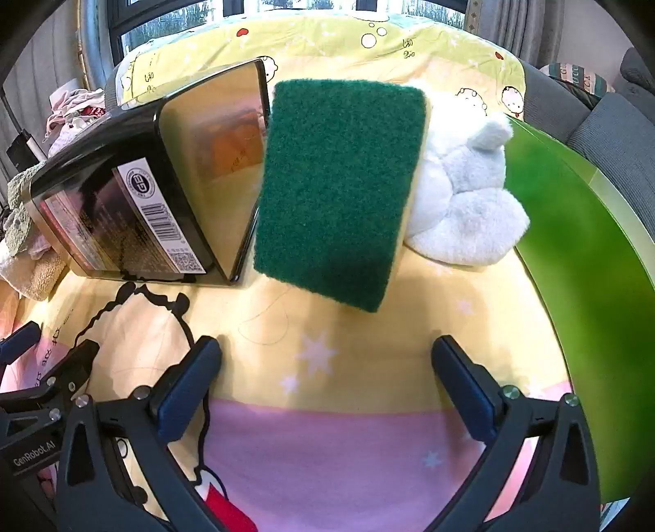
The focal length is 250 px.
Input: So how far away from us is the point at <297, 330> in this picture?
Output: The point at <297, 330> appears at a camera distance of 0.103 m.
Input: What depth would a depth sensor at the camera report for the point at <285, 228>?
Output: As far as I can tell, the point at <285, 228> is 0.095 m from the camera.
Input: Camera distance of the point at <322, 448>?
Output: Along the camera's viewing axis, the point at <322, 448> is 0.073 m out.
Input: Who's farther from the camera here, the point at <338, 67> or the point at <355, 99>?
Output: Given the point at <338, 67> and the point at <355, 99>, the farther one from the lens is the point at <338, 67>.
